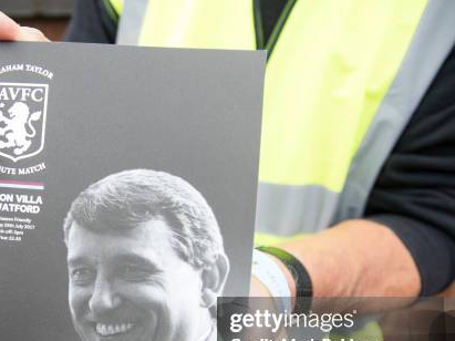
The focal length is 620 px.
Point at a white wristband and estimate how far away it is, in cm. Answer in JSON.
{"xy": [271, 278], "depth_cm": 43.1}
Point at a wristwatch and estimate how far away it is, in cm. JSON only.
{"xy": [297, 277], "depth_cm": 44.9}
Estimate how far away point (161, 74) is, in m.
0.42
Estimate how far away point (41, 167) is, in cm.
43.2
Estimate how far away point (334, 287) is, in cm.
48.0
